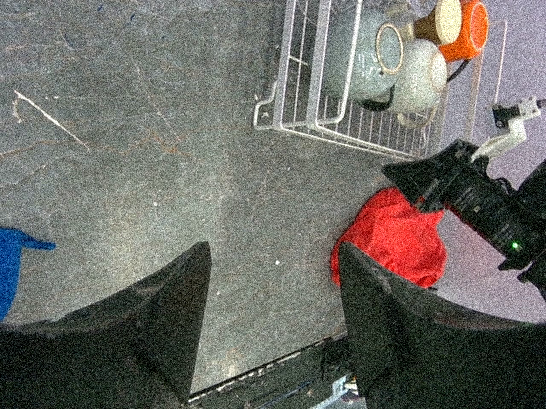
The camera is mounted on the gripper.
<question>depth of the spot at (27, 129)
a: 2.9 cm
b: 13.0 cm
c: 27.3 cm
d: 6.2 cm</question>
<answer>c: 27.3 cm</answer>
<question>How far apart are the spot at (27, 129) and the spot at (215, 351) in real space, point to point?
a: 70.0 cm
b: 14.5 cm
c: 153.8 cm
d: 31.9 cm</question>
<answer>d: 31.9 cm</answer>
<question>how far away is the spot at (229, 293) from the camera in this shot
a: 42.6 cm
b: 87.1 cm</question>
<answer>a: 42.6 cm</answer>
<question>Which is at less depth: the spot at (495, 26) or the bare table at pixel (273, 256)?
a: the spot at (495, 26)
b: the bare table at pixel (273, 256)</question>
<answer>b: the bare table at pixel (273, 256)</answer>
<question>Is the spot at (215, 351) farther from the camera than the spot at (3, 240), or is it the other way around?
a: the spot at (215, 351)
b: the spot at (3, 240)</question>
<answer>a: the spot at (215, 351)</answer>
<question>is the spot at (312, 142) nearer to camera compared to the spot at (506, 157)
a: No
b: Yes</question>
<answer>b: Yes</answer>
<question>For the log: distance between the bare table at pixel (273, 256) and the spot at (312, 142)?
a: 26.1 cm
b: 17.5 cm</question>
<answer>b: 17.5 cm</answer>
